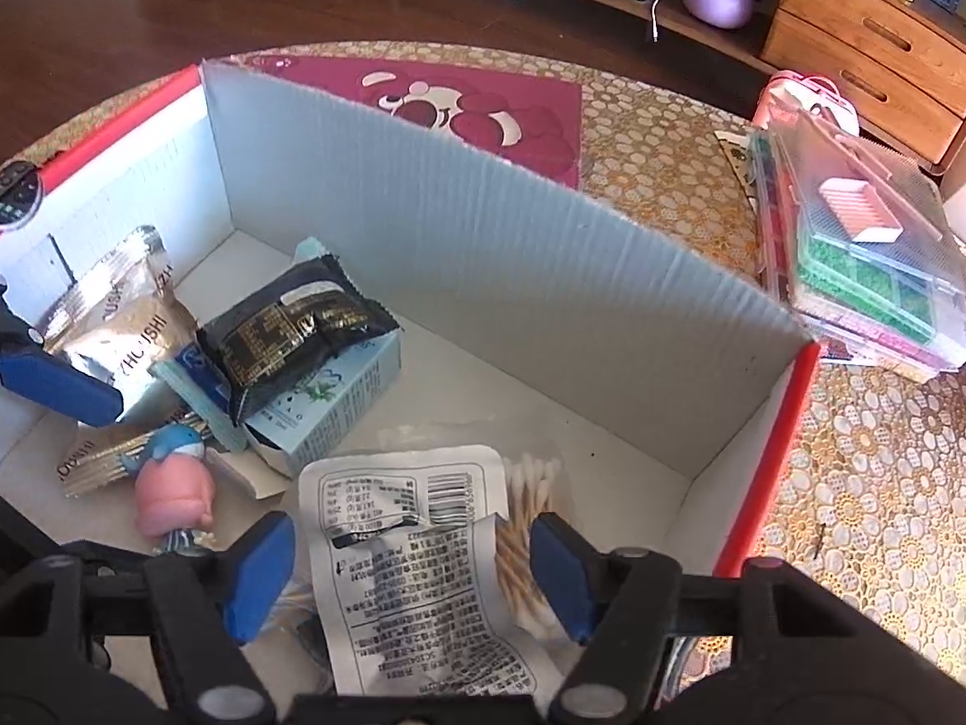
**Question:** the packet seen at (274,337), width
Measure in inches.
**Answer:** 1.5 in.

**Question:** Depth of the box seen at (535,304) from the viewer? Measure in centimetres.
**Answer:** 23.7 cm.

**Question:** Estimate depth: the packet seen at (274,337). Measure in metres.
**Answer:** 0.219 m.

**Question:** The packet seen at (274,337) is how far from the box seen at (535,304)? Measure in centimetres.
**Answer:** 10.1 cm.

